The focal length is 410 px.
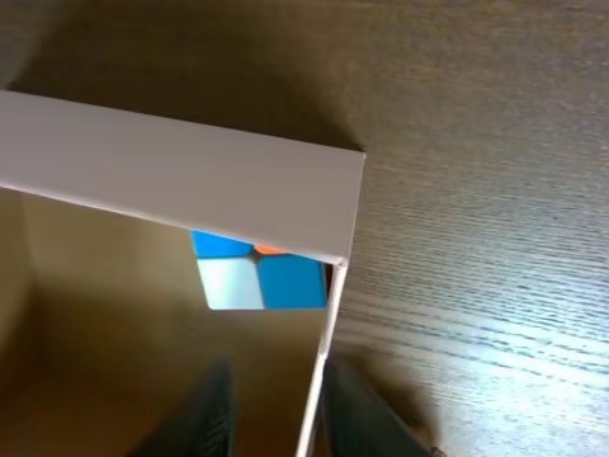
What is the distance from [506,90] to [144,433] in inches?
10.57

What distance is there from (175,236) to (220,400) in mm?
159

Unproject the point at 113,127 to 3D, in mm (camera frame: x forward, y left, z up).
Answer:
(163, 78, 41)

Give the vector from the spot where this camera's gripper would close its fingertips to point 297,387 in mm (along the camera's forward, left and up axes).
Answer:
(154, -1, -62)

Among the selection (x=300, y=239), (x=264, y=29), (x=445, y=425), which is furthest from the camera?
(x=445, y=425)

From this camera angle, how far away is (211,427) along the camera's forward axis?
6.6 cm

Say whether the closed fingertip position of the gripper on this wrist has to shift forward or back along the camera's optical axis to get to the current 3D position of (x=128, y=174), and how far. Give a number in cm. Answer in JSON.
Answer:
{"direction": "forward", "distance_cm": 2.3}

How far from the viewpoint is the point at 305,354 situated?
0.24 m

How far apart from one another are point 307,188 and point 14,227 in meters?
0.20

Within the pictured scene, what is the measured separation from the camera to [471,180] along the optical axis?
0.605ft

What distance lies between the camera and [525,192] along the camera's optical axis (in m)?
0.18

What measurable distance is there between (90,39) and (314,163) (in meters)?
0.12

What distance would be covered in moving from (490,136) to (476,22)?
4.5 cm

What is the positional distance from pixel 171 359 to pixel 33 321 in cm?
9.4

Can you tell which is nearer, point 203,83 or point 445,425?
point 203,83

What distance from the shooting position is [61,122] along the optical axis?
0.522 ft

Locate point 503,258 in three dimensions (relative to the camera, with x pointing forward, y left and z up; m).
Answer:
(0.197, -0.092, -0.014)

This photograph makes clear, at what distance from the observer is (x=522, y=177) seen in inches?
7.10

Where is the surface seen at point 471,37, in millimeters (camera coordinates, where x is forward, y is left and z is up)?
(162, -65, 74)

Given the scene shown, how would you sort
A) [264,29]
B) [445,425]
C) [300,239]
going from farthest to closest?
1. [445,425]
2. [264,29]
3. [300,239]

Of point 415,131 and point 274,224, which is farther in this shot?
point 415,131

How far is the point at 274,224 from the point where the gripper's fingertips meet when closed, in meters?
0.04

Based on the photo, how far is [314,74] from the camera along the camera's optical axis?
0.580ft

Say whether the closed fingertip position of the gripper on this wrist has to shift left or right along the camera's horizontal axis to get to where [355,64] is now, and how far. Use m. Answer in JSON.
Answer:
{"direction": "right", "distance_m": 0.027}

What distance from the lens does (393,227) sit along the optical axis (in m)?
0.20

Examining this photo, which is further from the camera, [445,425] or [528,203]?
[445,425]

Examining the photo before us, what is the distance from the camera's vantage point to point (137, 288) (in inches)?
9.44
